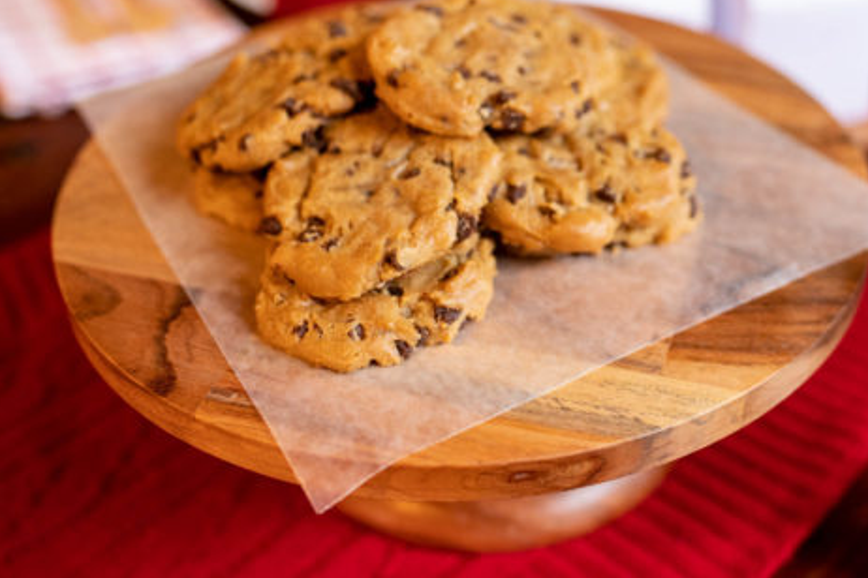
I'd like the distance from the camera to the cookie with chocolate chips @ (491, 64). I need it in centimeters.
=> 55.6
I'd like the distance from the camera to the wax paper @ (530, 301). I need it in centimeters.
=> 53.6
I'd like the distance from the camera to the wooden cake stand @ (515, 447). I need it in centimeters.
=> 47.9
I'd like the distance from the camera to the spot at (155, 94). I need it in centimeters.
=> 63.7
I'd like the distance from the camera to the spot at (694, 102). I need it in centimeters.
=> 64.2
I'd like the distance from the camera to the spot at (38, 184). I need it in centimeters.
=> 72.5
